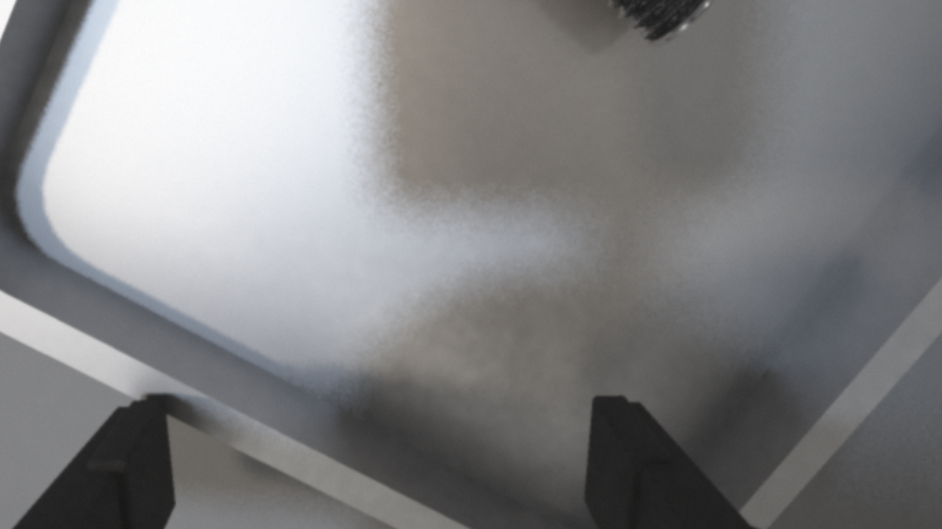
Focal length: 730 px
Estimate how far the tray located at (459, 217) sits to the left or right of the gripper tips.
right 1.6 centimeters
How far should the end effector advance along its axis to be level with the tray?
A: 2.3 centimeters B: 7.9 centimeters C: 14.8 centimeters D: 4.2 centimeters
A
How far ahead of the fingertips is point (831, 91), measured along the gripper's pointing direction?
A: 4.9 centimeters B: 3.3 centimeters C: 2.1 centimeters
C
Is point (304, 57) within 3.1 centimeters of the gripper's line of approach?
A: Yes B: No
B
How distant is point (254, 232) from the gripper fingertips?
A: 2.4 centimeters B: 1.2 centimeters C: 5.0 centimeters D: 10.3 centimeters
C
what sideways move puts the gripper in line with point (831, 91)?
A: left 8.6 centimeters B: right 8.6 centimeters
B
